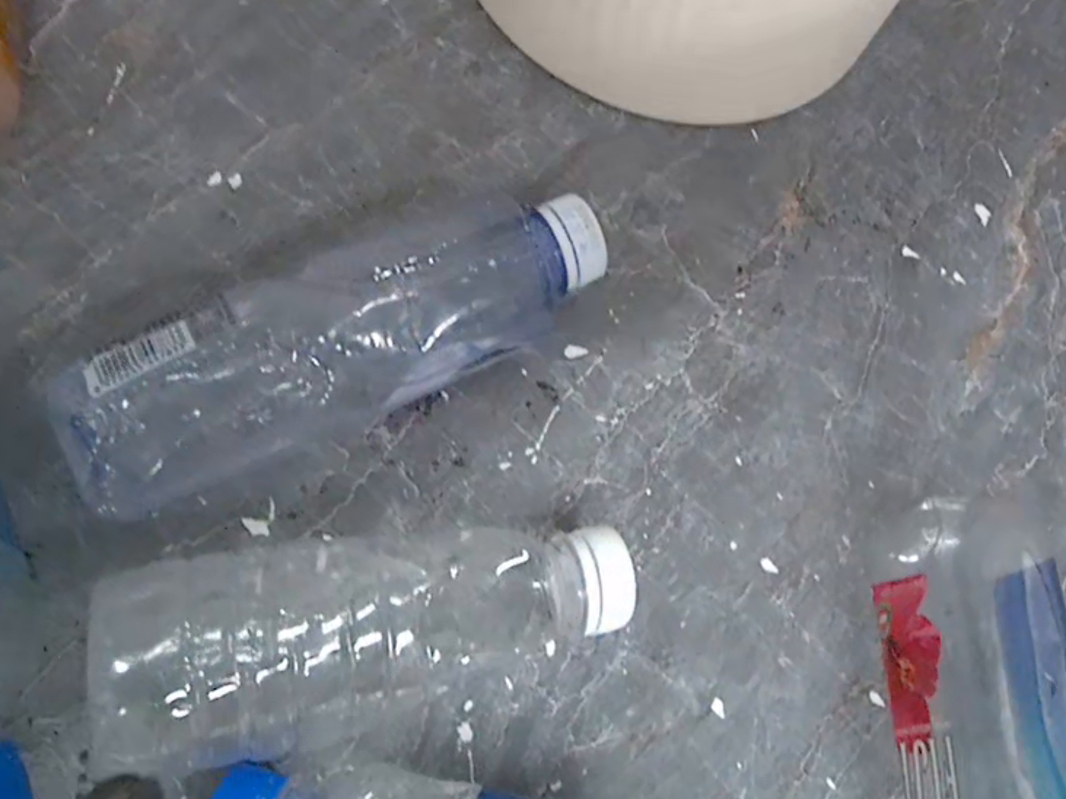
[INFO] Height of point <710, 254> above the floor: 0 cm
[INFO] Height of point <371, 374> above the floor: 4 cm
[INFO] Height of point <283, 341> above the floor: 5 cm
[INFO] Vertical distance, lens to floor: 35 cm
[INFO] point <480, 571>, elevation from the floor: 5 cm
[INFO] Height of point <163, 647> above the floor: 7 cm
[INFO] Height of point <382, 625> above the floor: 6 cm
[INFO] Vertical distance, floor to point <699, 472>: 0 cm
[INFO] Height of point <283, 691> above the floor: 6 cm
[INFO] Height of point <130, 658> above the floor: 7 cm
